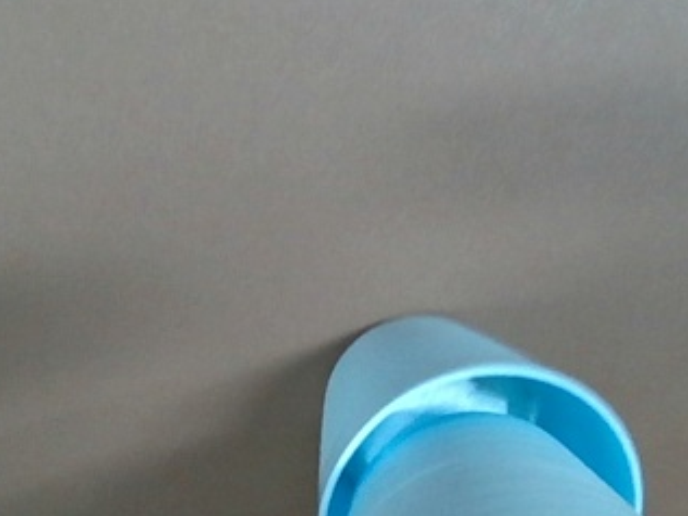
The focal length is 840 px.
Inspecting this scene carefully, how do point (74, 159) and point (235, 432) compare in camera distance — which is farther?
point (235, 432)

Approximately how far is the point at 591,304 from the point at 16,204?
0.561 ft

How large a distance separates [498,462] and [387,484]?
0.026 metres

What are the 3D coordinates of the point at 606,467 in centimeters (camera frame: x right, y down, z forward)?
(8.3, 6.6, 25.5)

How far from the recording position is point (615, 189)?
25.5cm

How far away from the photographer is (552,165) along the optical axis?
0.823 feet

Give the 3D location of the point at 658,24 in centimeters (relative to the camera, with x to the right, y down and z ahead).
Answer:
(9.2, -6.7, 24.6)

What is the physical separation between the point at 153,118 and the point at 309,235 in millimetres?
53

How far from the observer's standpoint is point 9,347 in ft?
0.794

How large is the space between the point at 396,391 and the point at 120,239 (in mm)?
92

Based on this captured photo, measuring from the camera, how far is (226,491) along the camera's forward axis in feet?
0.847

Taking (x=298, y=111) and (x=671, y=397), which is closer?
(x=298, y=111)

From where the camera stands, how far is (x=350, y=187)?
0.804ft

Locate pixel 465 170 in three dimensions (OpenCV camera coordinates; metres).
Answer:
(0.036, -0.025, 0.248)

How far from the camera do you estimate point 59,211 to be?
0.237 metres

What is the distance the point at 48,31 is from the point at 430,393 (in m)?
0.137

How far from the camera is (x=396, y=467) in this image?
18.5 cm

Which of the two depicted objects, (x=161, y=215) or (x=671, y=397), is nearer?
(x=161, y=215)

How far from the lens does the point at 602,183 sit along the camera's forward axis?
0.254 meters

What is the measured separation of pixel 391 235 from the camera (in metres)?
0.249

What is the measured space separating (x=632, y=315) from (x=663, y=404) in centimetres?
3.4
